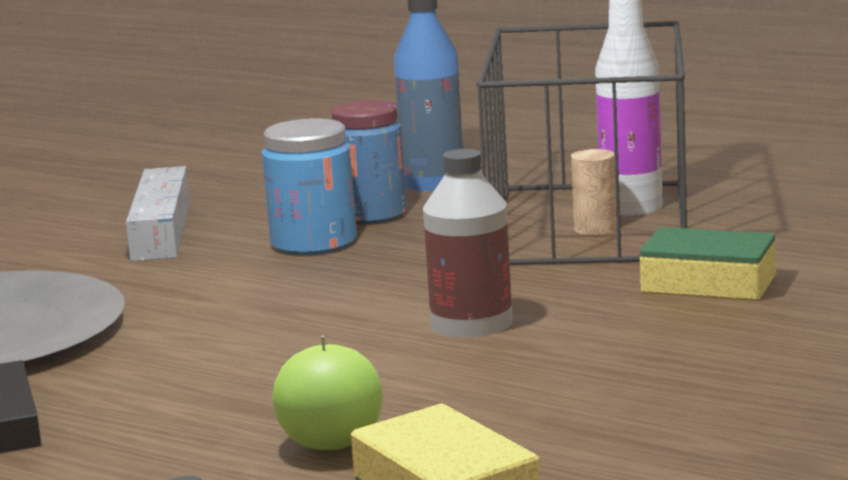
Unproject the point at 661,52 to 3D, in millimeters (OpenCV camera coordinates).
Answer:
(316, -249, 2461)

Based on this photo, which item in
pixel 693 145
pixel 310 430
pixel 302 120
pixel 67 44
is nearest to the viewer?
pixel 310 430

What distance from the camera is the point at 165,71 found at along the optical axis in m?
2.54

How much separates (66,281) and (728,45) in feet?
3.75

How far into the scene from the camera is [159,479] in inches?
49.56

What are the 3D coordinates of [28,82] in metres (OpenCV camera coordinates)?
(-0.541, -0.215, 2.530)

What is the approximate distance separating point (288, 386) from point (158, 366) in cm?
23.5

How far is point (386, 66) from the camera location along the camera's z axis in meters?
2.48

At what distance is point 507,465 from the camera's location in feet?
3.78

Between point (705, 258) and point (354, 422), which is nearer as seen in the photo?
point (354, 422)

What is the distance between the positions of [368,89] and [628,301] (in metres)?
0.89

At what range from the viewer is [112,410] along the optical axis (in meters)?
1.38

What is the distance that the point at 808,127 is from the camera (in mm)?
2042

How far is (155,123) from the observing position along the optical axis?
2254 millimetres

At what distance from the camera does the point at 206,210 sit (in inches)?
73.91

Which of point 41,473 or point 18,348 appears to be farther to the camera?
point 18,348

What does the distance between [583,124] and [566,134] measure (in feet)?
0.15
